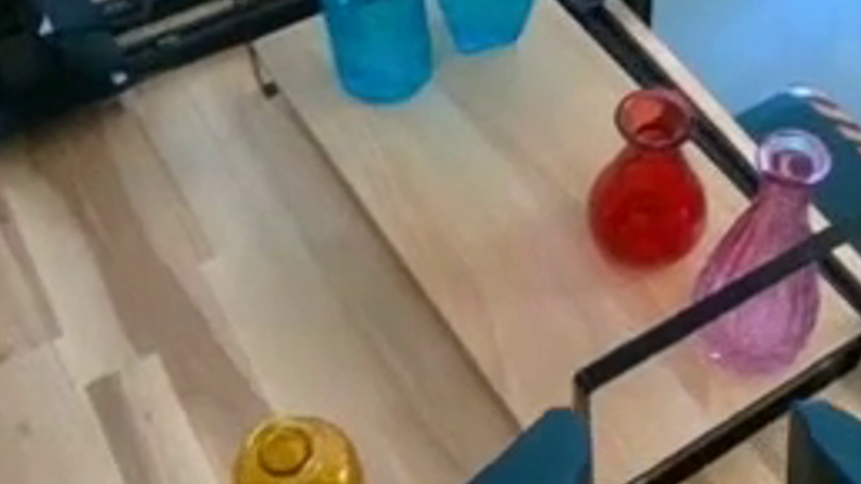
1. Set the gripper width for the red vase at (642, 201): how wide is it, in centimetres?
5.3 cm
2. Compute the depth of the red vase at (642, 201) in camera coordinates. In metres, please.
0.596 m
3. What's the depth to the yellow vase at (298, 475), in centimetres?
50.3 cm
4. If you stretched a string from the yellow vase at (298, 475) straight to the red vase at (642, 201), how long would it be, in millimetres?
230 mm
